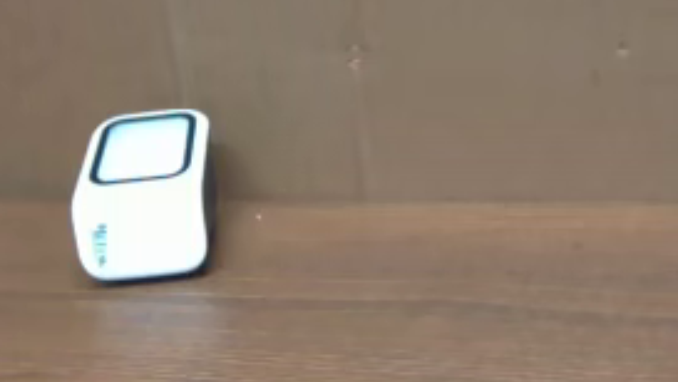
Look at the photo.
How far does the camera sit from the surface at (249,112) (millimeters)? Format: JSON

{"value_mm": 655}

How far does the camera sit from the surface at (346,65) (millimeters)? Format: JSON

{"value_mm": 618}

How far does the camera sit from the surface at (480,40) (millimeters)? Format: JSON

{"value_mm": 584}

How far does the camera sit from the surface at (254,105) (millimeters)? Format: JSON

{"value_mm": 650}

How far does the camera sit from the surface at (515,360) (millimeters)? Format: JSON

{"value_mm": 430}

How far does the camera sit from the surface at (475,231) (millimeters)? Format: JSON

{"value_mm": 582}

